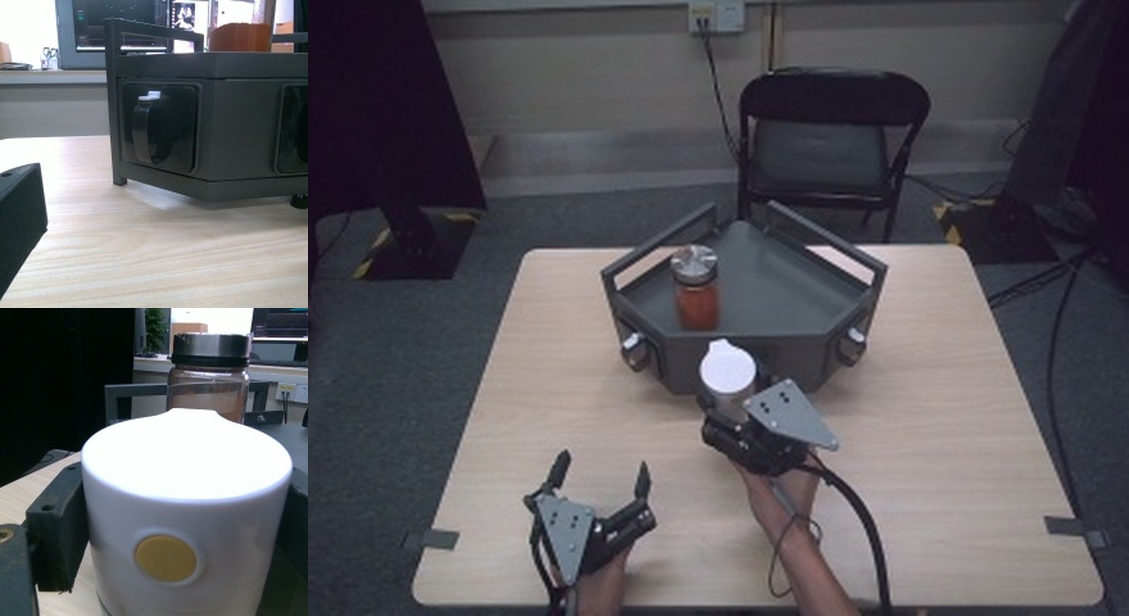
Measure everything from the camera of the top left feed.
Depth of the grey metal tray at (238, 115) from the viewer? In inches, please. 8.1 inches.
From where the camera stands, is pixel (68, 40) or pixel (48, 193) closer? Pixel (48, 193).
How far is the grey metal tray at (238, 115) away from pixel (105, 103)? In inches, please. 57.0 inches.
